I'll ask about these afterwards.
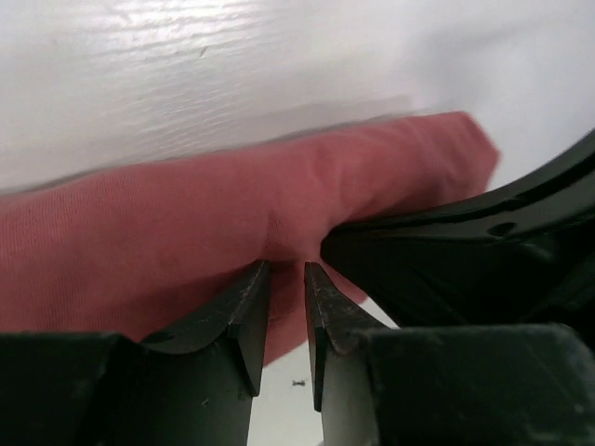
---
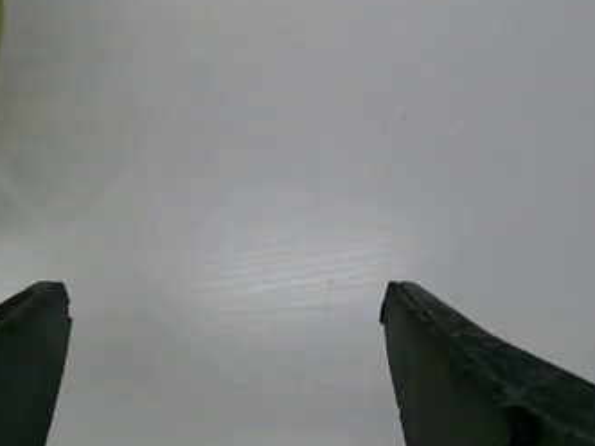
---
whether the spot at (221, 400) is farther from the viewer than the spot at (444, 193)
no

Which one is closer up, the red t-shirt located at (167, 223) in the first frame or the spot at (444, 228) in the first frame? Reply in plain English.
Closer: the red t-shirt located at (167, 223) in the first frame

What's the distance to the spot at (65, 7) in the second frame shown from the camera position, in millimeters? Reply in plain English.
416 millimetres, roughly.

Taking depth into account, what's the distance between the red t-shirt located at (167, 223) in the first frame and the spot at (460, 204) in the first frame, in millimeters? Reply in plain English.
Straight line: 121 millimetres.

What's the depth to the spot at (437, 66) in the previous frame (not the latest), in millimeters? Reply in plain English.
Roughly 228 millimetres.

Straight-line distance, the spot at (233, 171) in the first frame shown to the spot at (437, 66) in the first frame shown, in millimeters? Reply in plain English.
Somewhere around 169 millimetres.

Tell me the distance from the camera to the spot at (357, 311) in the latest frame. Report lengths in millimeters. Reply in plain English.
The spot at (357, 311) in the latest frame sits about 454 millimetres away.

